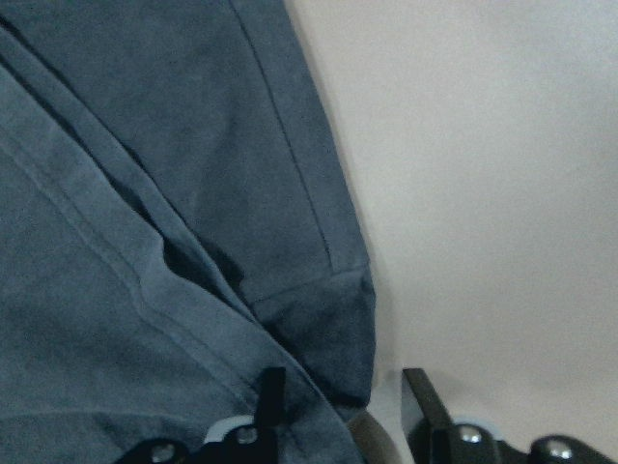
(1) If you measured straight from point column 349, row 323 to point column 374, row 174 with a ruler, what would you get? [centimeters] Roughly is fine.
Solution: Straight line: 6 centimeters.
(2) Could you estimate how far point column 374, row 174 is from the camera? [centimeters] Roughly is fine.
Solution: Roughly 16 centimeters.
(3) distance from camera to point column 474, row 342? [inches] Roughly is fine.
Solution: 6 inches from the camera.
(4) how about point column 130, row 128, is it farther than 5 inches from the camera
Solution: yes
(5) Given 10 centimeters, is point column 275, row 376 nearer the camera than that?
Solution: no
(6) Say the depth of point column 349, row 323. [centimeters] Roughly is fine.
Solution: About 16 centimeters.
